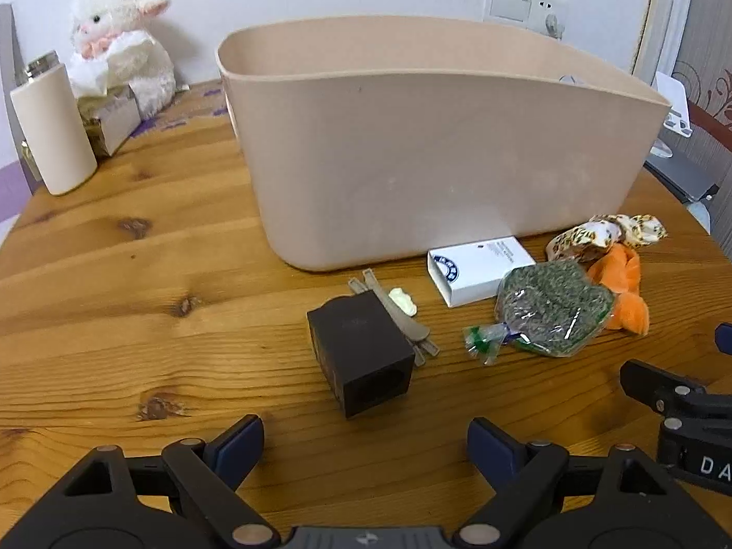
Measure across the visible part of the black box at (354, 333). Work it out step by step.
Real size ≈ 5.0 cm
Edges: (336, 297), (387, 399)
Size in the image = √((387 - 336)² + (399 - 297)²) = 114 px
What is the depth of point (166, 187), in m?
0.28
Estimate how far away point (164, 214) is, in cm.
25.8
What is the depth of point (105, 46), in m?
0.30
